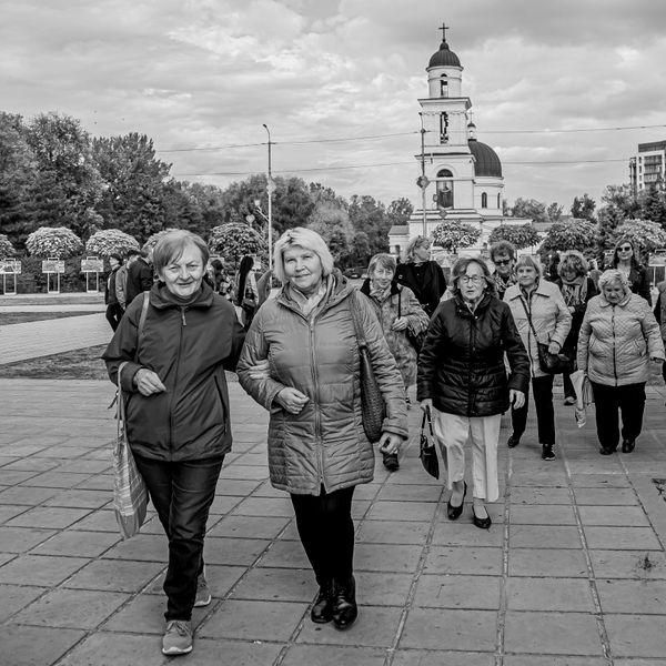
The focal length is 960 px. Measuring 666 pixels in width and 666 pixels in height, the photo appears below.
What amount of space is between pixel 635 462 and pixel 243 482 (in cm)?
305

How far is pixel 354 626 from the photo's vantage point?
166 inches

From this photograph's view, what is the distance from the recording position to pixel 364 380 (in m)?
4.17

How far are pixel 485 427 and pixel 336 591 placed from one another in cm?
189

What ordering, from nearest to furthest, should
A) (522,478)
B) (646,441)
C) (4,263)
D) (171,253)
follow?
(171,253)
(522,478)
(646,441)
(4,263)

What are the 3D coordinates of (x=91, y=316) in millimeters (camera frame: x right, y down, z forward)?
(-7211, -481, 28562)

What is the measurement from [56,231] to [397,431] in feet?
193

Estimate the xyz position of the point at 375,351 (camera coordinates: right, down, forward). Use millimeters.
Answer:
(186, 80, 4160)

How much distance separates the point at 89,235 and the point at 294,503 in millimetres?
69527

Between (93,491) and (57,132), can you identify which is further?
(57,132)

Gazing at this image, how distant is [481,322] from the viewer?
18.9ft

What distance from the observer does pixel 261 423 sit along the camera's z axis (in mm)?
9516

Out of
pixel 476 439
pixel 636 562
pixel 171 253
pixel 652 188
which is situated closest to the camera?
pixel 171 253

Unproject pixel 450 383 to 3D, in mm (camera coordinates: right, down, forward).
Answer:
(714, 308, 5828)

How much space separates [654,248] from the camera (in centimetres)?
5688

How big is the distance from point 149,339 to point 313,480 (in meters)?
0.92

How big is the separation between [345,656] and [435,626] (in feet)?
1.64

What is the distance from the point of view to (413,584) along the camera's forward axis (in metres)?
4.75

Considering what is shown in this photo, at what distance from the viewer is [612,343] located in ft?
25.7

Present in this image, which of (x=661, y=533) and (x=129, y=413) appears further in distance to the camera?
(x=661, y=533)

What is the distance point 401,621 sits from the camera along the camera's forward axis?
4266 millimetres

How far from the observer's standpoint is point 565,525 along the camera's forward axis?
5.74m
